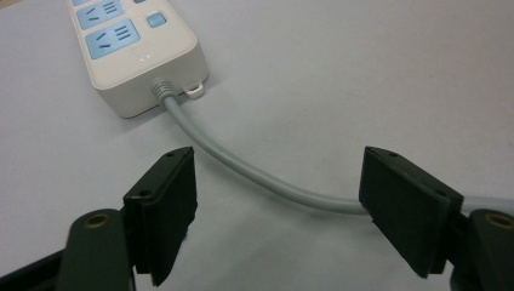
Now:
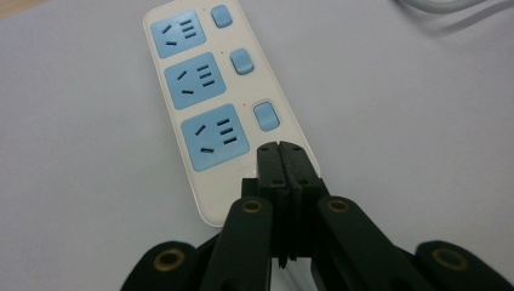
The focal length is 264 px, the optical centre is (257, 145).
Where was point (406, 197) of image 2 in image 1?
[287, 68]
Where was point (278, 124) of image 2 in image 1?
[165, 22]
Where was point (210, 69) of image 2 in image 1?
[114, 4]
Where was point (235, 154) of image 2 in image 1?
[128, 43]
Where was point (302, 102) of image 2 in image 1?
[200, 29]
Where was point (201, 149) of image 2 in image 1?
[100, 46]
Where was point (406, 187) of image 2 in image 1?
[287, 62]
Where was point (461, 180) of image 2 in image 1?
[331, 50]
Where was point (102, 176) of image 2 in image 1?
[20, 107]
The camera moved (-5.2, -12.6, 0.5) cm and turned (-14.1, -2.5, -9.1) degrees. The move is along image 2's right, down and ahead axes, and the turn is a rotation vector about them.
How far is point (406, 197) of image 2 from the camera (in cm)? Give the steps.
Same point in image 1: (287, 68)
Lens distortion: small
With the camera's turn undone = (287, 68) rotated by (14.1, 2.5, 9.1) degrees = (322, -3)
Shift in y = -3 - 197 = -200 px
Pixels from centre = -3 - 145 = -148 px
Depth = (focal length * move down - pixels from centre * move ahead) / shift = (264 * (-12.6) - (-148) * 0.5) / (-200) = (-3326.4 - (-74)) / (-200) = -3252.4 / (-200) = 16.3 cm
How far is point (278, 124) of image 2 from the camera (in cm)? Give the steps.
Same point in image 1: (165, 22)
Lens distortion: small
With the camera's turn undone = (165, 22) rotated by (14.1, 2.5, 9.1) degrees = (192, -82)
Shift in y = -82 - 124 = -206 px
Pixels from centre = -82 - 145 = -227 px
Depth = (focal length * move down - pixels from centre * move ahead) / shift = (264 * (-12.6) - (-227) * 0.5) / (-206) = (-3326.4 - (-113.5)) / (-206) = -3212.9 / (-206) = 15.6 cm
